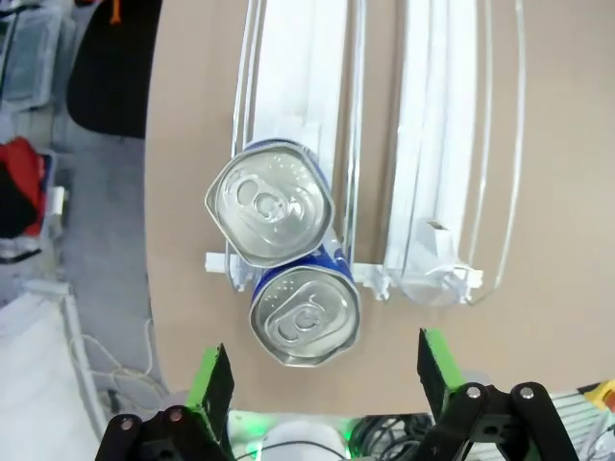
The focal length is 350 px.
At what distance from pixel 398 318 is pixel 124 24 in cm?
87.7

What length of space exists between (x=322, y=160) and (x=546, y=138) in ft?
0.72

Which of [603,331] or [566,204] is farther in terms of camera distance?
[603,331]

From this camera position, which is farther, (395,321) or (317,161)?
(395,321)

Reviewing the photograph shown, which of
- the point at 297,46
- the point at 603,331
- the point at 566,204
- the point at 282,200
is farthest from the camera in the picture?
the point at 603,331

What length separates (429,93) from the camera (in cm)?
25.8

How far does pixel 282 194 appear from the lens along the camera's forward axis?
142 mm

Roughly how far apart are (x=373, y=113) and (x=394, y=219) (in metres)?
0.09

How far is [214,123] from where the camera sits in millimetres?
266

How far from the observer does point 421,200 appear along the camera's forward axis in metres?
0.28

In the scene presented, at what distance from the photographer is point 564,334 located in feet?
1.05

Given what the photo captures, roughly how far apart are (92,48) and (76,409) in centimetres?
153.2

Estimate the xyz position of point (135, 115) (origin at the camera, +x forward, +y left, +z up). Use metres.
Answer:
(0.726, 0.411, 0.286)

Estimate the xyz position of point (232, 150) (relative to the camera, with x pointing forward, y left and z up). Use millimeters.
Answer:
(269, 61, 69)

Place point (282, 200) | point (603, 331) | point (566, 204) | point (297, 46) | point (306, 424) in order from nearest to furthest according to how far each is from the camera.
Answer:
point (282, 200) → point (297, 46) → point (566, 204) → point (603, 331) → point (306, 424)

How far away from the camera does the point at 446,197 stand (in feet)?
0.90

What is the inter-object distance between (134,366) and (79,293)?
39.8 cm

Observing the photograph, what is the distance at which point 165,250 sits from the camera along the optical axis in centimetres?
29.1

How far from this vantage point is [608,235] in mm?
292

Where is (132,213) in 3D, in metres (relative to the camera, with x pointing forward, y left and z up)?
(1.185, 0.655, 0.083)

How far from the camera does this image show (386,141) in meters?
0.27

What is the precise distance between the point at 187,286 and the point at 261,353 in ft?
0.31

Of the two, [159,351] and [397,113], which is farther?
[159,351]
